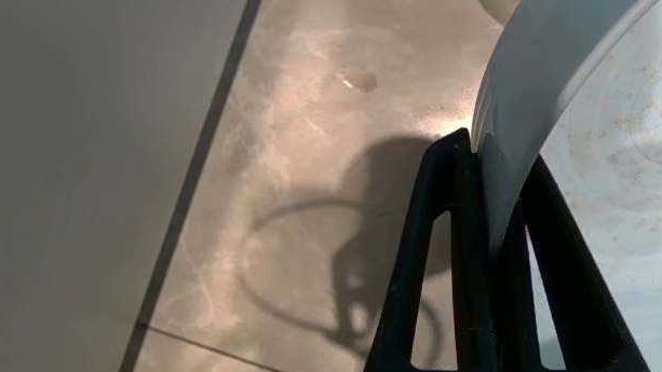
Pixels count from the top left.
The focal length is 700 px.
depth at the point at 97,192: 40.8 centimetres.
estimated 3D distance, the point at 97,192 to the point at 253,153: 25.4 centimetres.
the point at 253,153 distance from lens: 65.2 centimetres.
